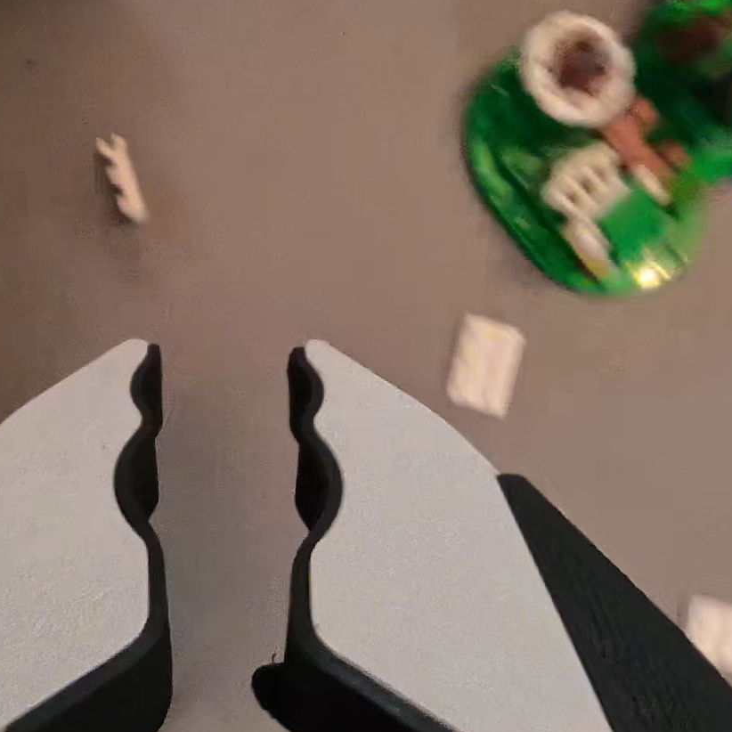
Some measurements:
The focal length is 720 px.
**Checking: how far is the surface at <145, 27> from my camera right now?**
19.1 centimeters

**Find the distance between the surface at <477, 688> and the camera.**
7.0 centimeters

**What's the distance from my viewpoint to the surface at <284, 409>?**
19.6 centimeters

**Depth to the surface at <426, 312>, please.**
21.1 centimeters

**Distance of the surface at <532, 533> from the lens?**
9.0 centimeters

**Depth reading at the surface at <654, 438>?**
23.0 centimeters

